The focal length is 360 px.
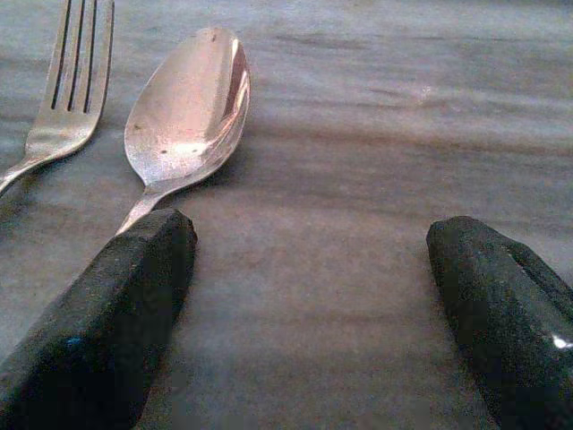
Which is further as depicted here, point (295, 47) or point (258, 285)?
point (295, 47)

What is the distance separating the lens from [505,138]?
12.7 centimetres

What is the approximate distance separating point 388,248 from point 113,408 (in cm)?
7.1

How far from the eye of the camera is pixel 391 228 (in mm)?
101

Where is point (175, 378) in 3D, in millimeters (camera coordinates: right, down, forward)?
(-23, 36, 76)

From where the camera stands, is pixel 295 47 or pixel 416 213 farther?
pixel 295 47

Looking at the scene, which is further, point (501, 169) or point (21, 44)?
point (21, 44)

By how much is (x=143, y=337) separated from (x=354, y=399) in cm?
4.4

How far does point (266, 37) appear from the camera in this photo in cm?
16.2

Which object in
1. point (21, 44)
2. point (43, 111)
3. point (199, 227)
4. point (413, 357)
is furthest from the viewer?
point (21, 44)

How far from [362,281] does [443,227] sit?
26 mm

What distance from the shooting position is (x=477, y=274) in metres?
0.072

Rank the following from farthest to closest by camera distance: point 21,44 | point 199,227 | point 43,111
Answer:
point 21,44 > point 43,111 > point 199,227

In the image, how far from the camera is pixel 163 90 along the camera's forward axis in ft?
0.386

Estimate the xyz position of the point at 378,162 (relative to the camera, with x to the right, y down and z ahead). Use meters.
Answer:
(0.030, -0.015, 0.117)

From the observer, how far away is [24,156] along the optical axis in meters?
0.111

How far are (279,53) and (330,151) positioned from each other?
6.1 centimetres

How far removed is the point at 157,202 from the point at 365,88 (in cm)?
9.0

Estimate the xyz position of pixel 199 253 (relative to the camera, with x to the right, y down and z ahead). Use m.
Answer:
(-0.023, 0.011, 0.095)

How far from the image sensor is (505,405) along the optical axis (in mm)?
64

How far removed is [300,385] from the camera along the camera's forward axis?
0.076 metres

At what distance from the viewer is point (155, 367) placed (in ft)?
0.243
